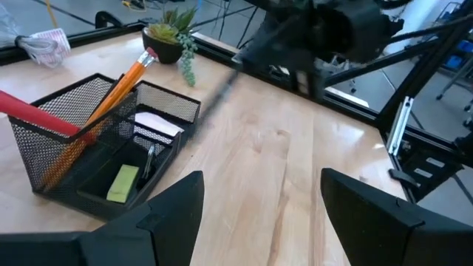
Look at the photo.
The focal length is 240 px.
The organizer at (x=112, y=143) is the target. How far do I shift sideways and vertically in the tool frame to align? Left by 15.1 centimetres / down by 4.4 centimetres
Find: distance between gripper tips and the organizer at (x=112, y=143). Around 21.8 centimetres
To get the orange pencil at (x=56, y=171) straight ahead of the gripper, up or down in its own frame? Down
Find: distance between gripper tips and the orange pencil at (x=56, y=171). Around 22.0 centimetres
